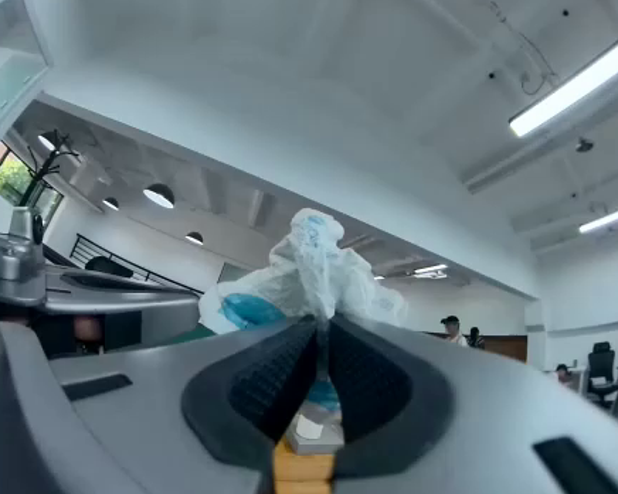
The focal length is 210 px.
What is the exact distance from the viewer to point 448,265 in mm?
2302

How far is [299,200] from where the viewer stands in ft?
5.864

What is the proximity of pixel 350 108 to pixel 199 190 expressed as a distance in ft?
16.363

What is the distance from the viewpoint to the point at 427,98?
1.870m

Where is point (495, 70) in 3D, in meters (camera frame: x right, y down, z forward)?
(1.894, -1.725, 1.257)

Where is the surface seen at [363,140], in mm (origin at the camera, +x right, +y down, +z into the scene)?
(599, -1163, 2126)

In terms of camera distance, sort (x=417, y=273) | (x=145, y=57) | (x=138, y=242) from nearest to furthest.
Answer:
(x=145, y=57), (x=417, y=273), (x=138, y=242)

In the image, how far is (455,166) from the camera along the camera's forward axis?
257.0 cm

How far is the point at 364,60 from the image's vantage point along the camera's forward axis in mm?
1715

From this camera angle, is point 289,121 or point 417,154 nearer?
point 289,121

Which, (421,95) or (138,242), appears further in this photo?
(138,242)

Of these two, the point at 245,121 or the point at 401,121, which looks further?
the point at 401,121

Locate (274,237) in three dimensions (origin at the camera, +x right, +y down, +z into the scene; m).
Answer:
(-1.231, -0.338, 7.564)

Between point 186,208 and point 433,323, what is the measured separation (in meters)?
8.650

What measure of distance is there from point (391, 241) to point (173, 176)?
580.5 centimetres

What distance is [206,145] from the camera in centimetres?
154.6

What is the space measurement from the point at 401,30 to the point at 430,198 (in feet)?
6.140

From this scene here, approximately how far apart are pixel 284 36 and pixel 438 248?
9.622 ft

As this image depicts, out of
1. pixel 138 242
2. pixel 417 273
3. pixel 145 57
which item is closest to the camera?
pixel 145 57

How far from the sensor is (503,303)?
12.999 feet

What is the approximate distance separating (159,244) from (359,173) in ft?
23.839

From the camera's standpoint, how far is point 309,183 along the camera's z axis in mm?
1775

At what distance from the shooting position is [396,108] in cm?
212.0
